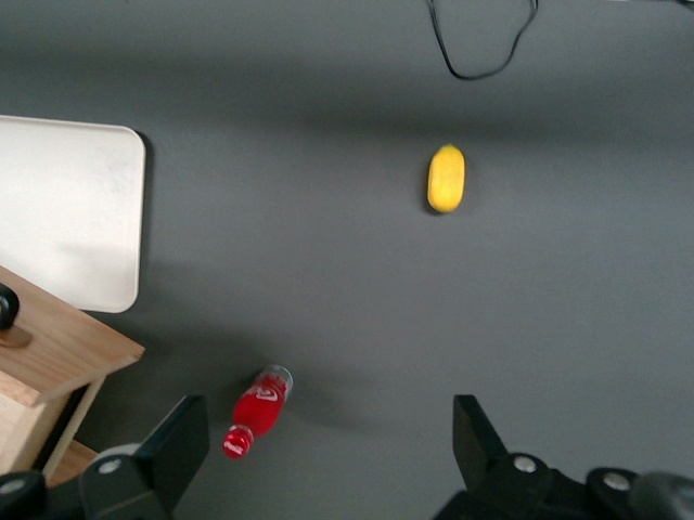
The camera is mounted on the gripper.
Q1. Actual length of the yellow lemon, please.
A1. 9.2 cm

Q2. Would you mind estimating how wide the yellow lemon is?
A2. 5.1 cm

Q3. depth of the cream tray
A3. 61.0 cm

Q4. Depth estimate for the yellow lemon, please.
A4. 54.7 cm

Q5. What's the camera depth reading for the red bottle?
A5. 48.9 cm

